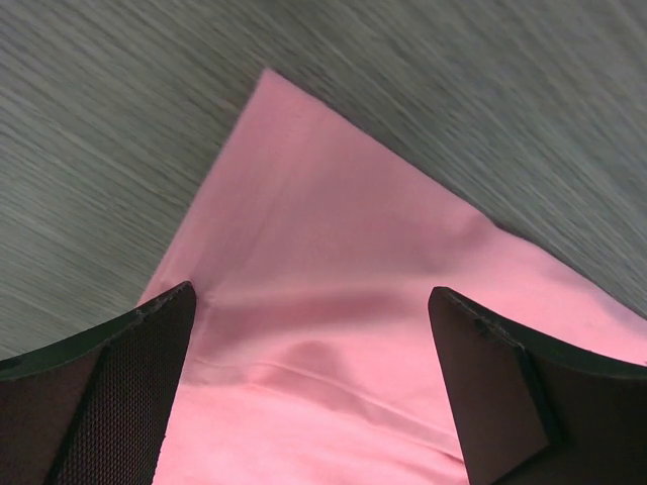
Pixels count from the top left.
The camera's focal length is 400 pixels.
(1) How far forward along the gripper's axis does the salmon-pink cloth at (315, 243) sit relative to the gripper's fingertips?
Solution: 20 mm.
